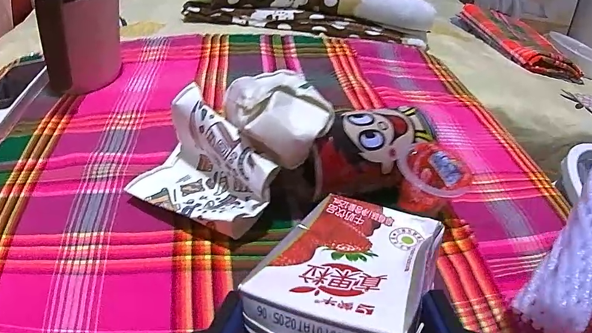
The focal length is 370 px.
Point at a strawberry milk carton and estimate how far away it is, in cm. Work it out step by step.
Pixel: (345, 276)
Edge pixels: (250, 271), (420, 317)
Apparent span = √((420 − 250)² + (317 − 271)²) = 176 px
True span ≈ 5.2 cm
Depth = focal length × true span ÷ apparent span = 370 × 5.2 ÷ 176 = 10.9 cm
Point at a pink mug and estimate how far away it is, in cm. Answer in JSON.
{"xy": [80, 30], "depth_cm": 23.4}
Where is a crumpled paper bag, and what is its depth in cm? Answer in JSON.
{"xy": [225, 156], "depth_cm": 18.8}
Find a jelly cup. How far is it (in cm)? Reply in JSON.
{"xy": [434, 173], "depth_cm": 20.6}
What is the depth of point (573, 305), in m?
0.132
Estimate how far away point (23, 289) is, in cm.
14.1
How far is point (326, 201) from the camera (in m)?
0.148
